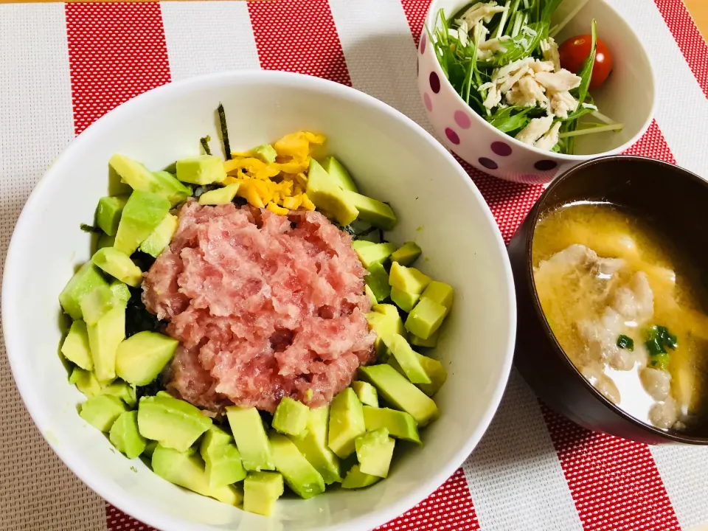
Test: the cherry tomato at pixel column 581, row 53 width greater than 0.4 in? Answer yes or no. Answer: Yes.
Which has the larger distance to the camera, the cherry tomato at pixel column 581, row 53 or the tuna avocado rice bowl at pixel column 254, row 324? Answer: The cherry tomato.
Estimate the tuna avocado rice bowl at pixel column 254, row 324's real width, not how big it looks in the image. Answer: 5.6 in.
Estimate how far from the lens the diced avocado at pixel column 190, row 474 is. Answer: 11.3 in.
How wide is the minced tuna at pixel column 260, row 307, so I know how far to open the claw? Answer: 3.4 in.
